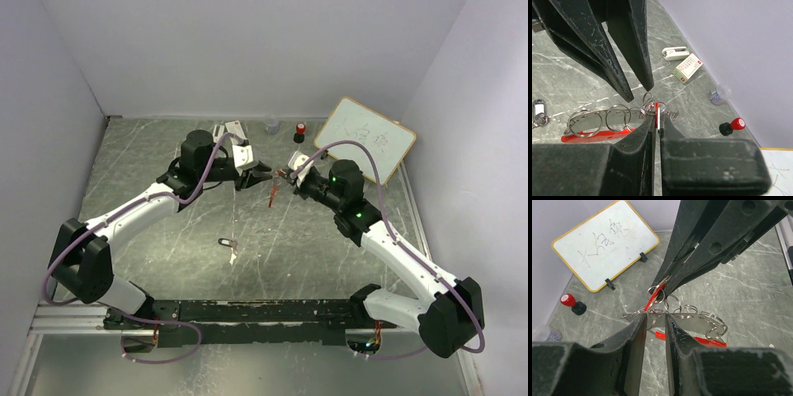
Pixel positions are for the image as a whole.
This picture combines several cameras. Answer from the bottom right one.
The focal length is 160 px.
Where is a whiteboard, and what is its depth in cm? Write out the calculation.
Pixel: (605, 249)
Edge pixels: (571, 269), (639, 216)
Size in the image = √((639 - 571)² + (269 - 216)²) = 86 px
Physical size ≈ 30.0 cm
Distance from the camera = focal length × physical size / size in the image = 160 × 30.0 / 86 = 55.8 cm
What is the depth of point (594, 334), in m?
0.459
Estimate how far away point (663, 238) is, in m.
0.617
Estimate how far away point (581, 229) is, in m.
0.525
